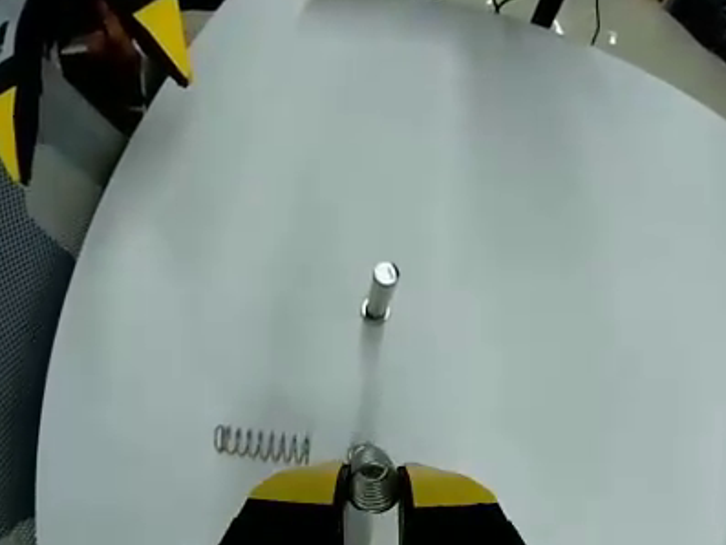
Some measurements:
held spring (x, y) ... column 370, row 480
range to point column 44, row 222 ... 21.8 cm
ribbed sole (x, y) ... Not visible
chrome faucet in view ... N
